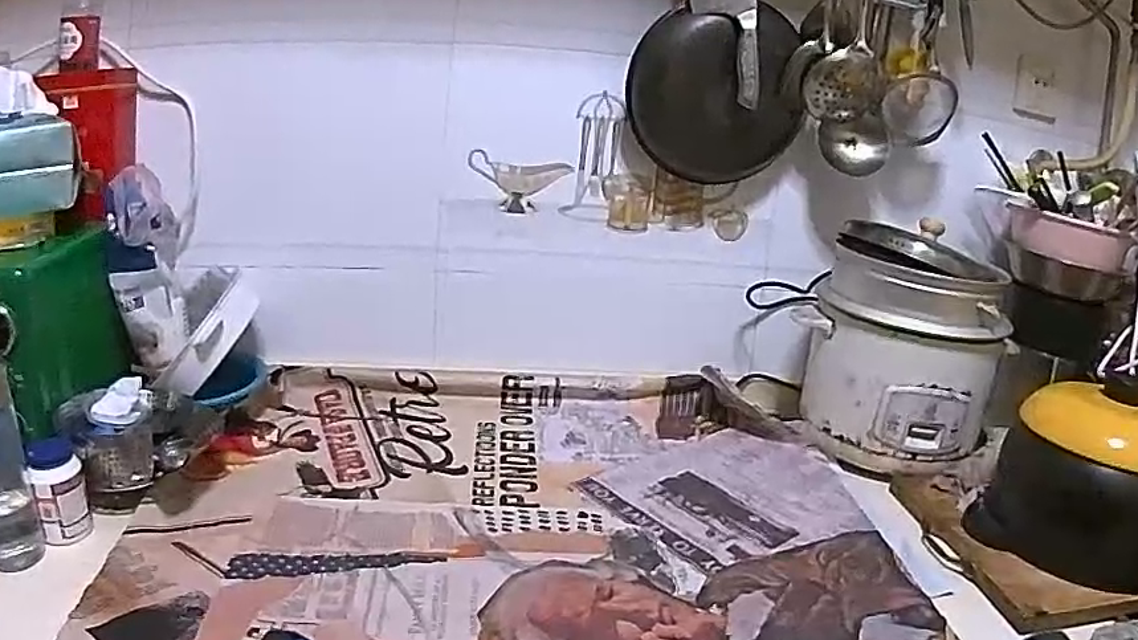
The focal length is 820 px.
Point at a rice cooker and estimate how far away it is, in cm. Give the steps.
Pixel: (912, 335)
Edge pixels: (902, 228), (902, 468)
Size in pixels = 468 - 228 = 240 px
Real size ~ 27.9 cm
Distance from the camera = focal length * real size / size in pixels = 820 * 27.9 / 240 = 95.3 cm
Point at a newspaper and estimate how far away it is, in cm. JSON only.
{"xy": [506, 550], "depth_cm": 72.9}
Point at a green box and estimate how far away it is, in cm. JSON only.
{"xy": [51, 286], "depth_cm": 63.4}
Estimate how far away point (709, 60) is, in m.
0.871
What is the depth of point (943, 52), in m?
0.934
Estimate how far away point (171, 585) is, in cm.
59.1
